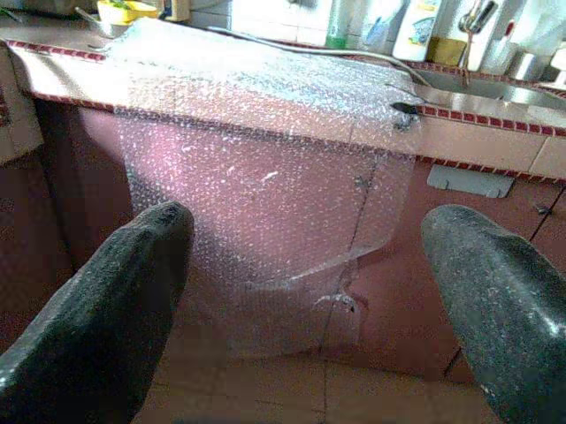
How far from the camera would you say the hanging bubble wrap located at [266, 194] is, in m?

0.602 m.

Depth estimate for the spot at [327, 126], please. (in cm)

53.9 cm.

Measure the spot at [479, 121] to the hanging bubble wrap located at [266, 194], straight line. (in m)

0.344 m.

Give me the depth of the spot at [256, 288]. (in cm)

71.4 cm.

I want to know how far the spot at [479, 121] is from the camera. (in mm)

529 mm.

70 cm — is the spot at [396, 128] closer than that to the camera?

Yes.

